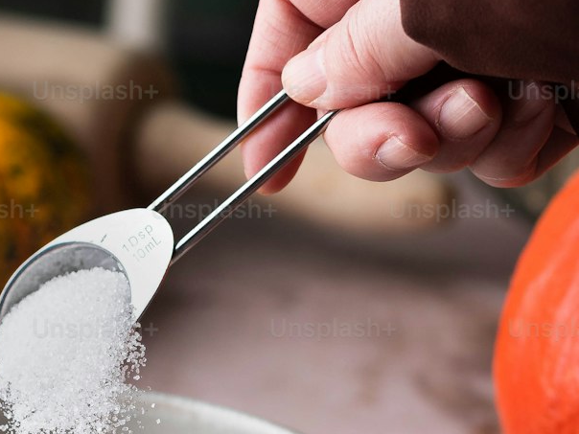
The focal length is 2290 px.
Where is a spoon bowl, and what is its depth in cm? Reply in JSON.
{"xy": [100, 248], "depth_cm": 61.2}
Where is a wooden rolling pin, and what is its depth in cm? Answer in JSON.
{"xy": [13, 60], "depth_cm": 94.5}
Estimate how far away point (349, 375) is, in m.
0.77
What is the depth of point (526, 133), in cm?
64.4
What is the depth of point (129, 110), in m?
0.92
